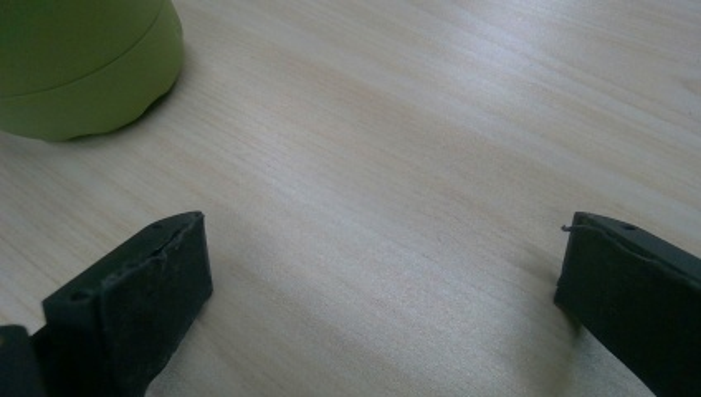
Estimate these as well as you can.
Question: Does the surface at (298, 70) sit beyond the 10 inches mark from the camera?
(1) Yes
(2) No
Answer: (2)

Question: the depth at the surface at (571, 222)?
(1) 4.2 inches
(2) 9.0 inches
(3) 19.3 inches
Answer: (1)

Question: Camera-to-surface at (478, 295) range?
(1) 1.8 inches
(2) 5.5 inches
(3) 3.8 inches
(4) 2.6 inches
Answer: (3)

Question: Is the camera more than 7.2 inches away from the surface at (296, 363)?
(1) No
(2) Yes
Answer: (1)

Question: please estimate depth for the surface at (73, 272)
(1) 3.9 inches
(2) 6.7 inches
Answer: (1)

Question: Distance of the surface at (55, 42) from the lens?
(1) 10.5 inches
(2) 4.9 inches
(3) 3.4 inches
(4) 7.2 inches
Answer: (3)

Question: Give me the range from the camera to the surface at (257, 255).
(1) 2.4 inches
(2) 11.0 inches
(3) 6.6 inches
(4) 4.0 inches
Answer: (4)

